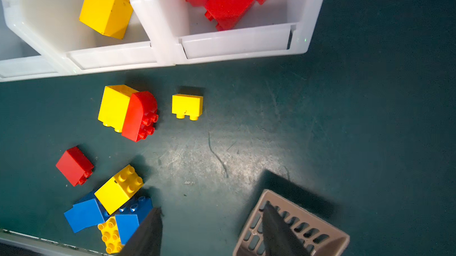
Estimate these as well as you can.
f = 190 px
Input: Is the yellow lego located at column 107, row 8 inside the sphere of radius 29 cm centered on the gripper fingertips?
Output: Yep
Input: Name the horizontal side of the gripper, as seen in the picture, where the yellow brick located at column 114, row 194 is.
Output: Left
Input: which way does the yellow lego located at column 107, row 8 move in the image to get to the red lego located at column 73, row 165, up or down?
Output: Down
Input: right or left: gripper position relative to the red lego located at column 73, row 165 in the photo?
Output: Right
Input: gripper goes 4 cm forward, fingertips past the yellow brick located at column 114, row 194?
Output: Nope
Input: Does 30 cm of forward motion undershoot the red lego located at column 73, row 165, in terms of where the gripper's fingertips end up?
Output: Nope
